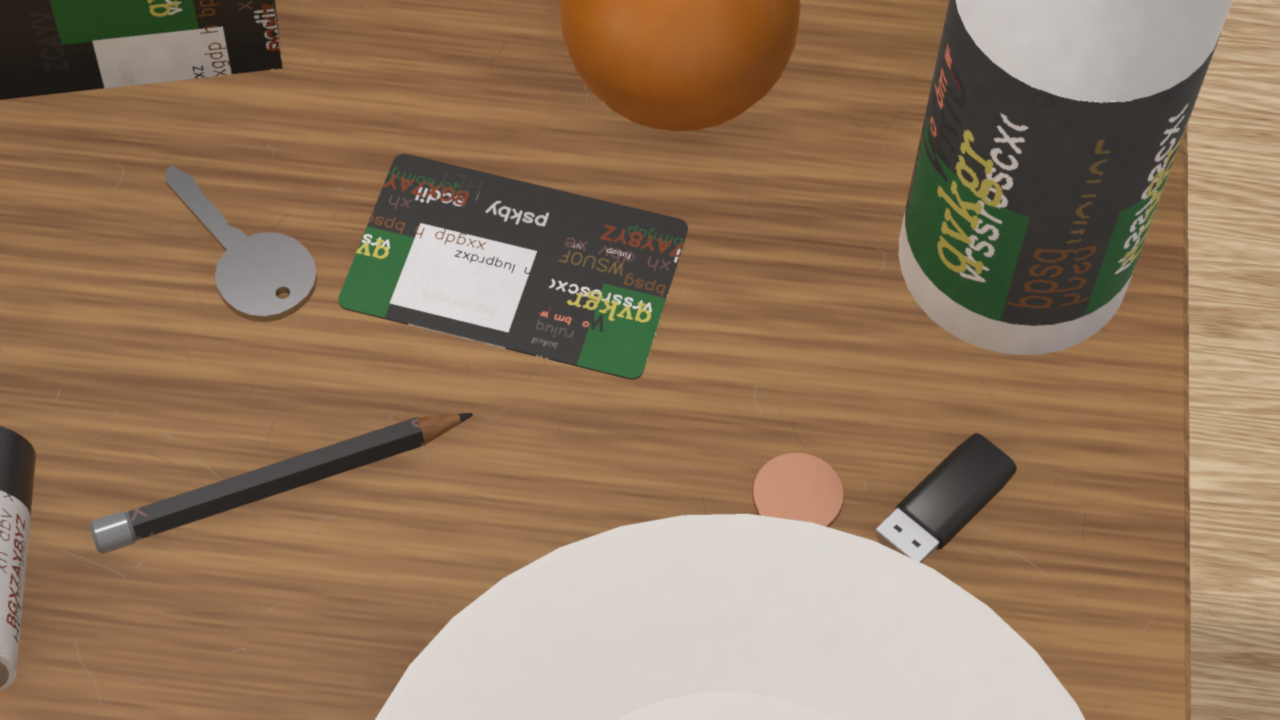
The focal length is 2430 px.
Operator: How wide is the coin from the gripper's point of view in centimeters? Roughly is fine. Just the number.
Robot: 2
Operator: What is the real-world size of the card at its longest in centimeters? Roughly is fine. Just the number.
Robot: 9
